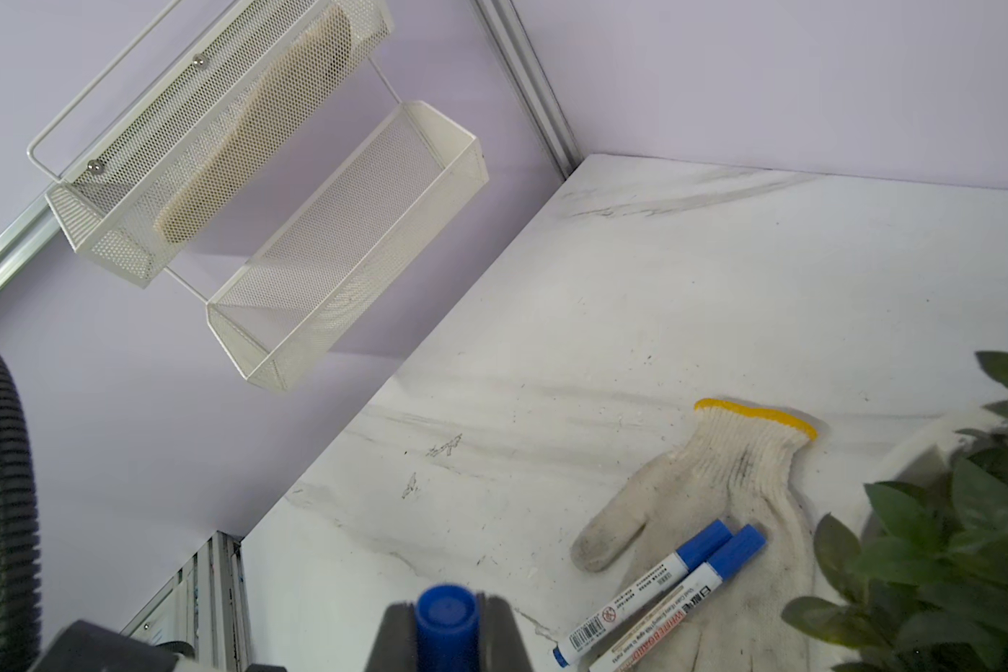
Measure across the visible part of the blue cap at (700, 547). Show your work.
Actual size: about 3.4 cm
Opposite edges: (683, 561), (726, 528)
Apparent size = sqrt((726 - 683)^2 + (561 - 528)^2) = 54 px
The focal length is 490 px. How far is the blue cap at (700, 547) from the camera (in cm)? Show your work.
Depth = focal length * actual size / apparent size = 490 * 3.4 / 54 = 30.9 cm
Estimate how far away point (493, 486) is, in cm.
45.8
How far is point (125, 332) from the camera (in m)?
0.553
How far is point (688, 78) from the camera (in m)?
0.473
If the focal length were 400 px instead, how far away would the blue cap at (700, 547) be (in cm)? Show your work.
Depth = focal length * actual size / apparent size = 400 * 3.4 / 54 = 25.2 cm
